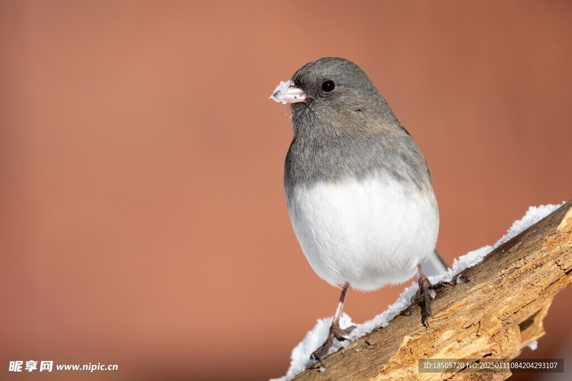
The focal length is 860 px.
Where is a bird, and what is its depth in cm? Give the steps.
Position in the image: (357, 187)
Opposite edges: (318, 59), (426, 327)
Size in the image = sqrt((426 - 318)**2 + (327 - 59)**2) = 289 px
True size ~ 12.3 cm
Distance = focal length * true size / size in the image = 860 * 12.3 / 289 = 36.6 cm
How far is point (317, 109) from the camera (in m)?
0.374
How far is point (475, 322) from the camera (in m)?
0.336
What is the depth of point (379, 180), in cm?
35.0
